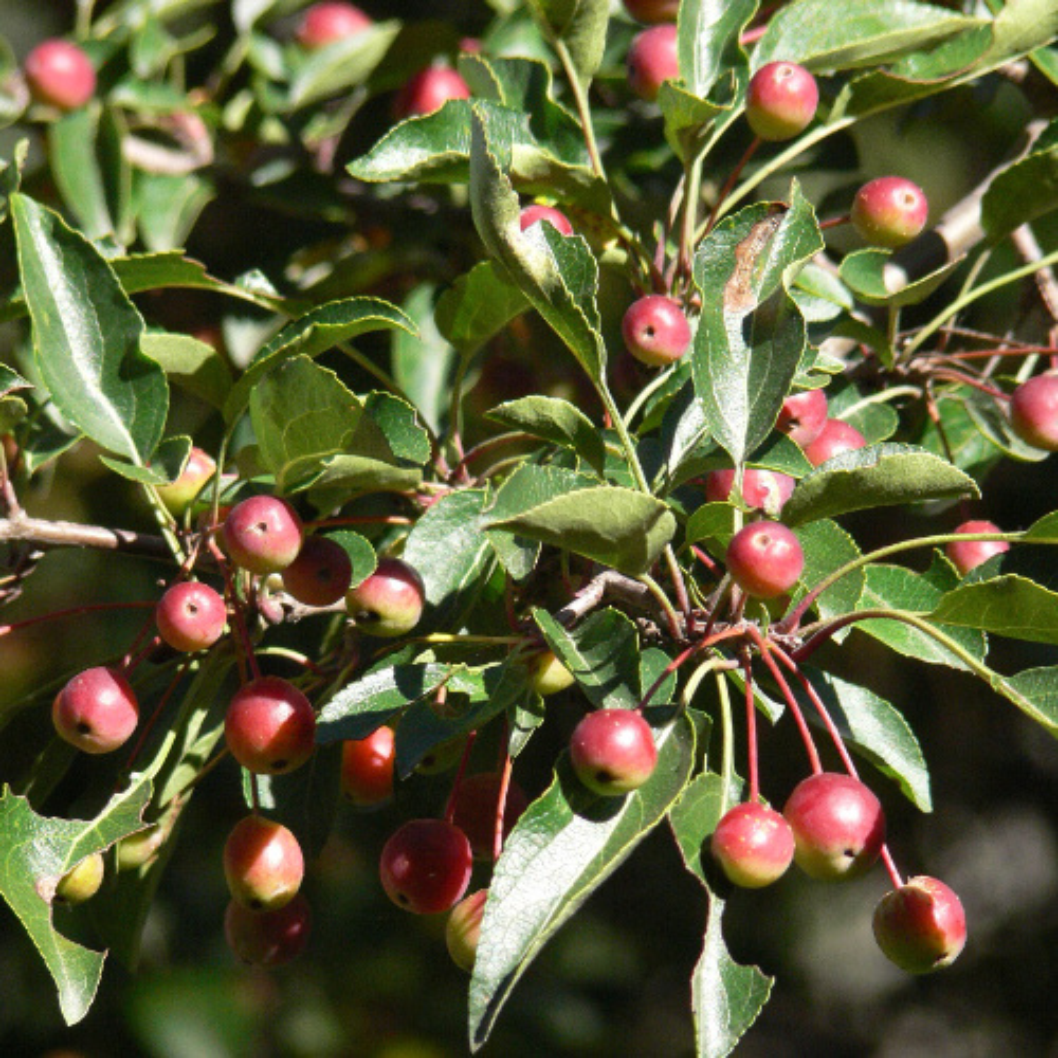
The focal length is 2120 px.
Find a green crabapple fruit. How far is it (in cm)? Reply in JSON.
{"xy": [834, 826], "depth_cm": 28.1}
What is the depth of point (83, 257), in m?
0.312
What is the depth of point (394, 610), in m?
0.304
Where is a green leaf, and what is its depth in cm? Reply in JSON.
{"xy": [563, 866], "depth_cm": 27.4}
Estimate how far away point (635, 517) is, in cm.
26.3
